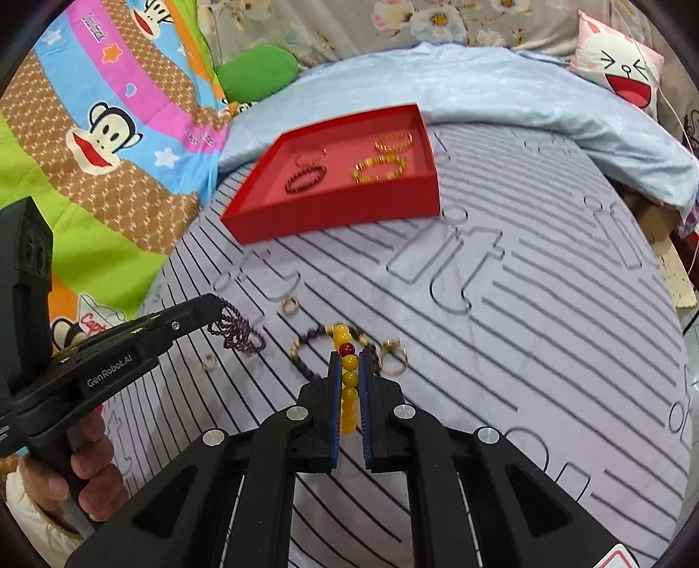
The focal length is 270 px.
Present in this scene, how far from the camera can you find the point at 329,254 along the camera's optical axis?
0.26 meters

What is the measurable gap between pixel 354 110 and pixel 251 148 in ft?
0.70

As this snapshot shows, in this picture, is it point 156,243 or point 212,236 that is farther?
point 156,243

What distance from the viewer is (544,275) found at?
0.18m

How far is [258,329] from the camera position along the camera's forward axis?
0.24m

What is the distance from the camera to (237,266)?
300 millimetres

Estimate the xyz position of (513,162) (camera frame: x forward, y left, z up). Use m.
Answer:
(0.268, -0.205, 0.166)

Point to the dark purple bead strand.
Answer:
[238, 328]

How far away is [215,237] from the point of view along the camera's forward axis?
14.08 inches

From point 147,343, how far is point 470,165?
0.35m

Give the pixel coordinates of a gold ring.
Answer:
(393, 356)

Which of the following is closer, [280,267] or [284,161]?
[280,267]

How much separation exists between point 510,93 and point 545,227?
1.228 feet

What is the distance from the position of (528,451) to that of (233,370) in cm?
24.1

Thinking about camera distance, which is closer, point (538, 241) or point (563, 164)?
point (538, 241)

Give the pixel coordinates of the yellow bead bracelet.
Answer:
(348, 385)

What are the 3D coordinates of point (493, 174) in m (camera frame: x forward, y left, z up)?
(0.264, -0.166, 0.140)

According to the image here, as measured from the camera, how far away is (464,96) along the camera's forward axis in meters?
0.36

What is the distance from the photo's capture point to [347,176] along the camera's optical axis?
33.7 centimetres

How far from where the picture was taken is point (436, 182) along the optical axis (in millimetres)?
215
